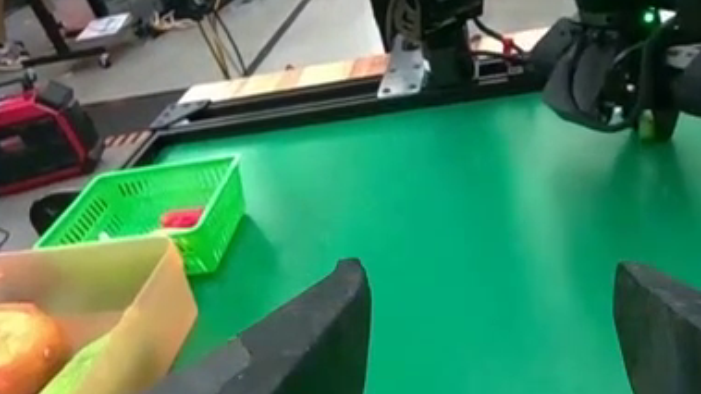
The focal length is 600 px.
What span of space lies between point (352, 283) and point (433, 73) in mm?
593

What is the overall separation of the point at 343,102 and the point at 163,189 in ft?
0.72

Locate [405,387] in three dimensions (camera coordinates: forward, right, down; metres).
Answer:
(0.376, 0.036, 0.119)

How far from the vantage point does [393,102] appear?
2.226 ft

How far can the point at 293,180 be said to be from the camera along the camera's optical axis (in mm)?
620

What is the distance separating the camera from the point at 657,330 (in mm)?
83

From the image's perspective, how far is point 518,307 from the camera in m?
0.40

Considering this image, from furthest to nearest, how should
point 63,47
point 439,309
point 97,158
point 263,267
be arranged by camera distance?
point 63,47, point 97,158, point 263,267, point 439,309

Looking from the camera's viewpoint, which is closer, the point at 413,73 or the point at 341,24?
the point at 413,73

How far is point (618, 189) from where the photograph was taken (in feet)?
1.52

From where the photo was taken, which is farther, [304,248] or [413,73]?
[413,73]

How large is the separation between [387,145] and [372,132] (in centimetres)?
3.8

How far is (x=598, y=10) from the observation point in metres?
0.41

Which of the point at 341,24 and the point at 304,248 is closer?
the point at 304,248

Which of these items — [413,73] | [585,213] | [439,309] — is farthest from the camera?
[413,73]

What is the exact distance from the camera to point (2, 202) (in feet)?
9.37

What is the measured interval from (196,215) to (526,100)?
1.147 ft

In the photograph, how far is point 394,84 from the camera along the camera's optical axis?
696 mm

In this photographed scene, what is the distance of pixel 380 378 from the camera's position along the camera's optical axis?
388mm

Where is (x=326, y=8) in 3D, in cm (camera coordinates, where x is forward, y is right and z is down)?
(367.3, -13.6, -114.8)

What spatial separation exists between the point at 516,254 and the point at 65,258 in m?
0.35

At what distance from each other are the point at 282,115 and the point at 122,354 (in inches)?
15.03

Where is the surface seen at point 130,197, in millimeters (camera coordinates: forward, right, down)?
(619, -210, -1)
